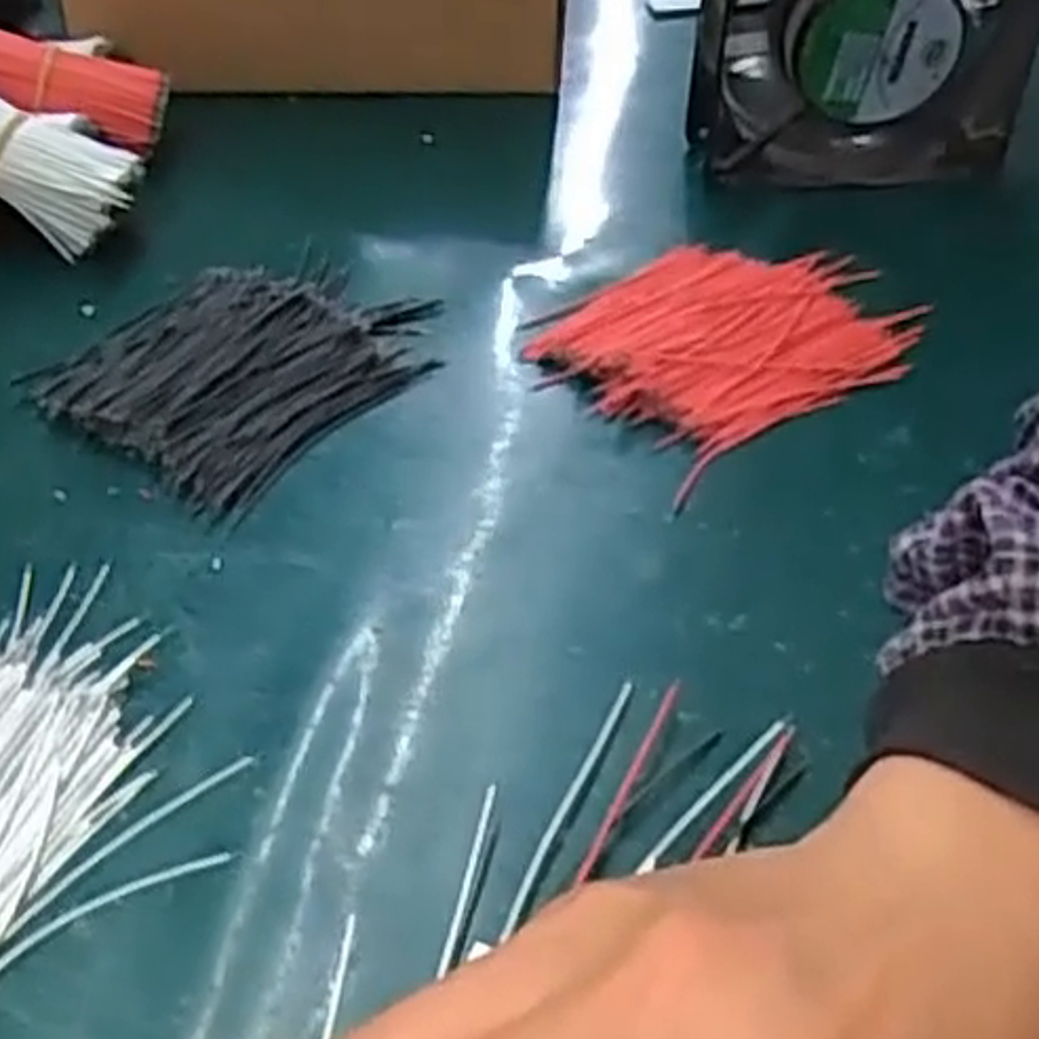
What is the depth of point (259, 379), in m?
0.450
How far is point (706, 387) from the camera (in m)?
0.458
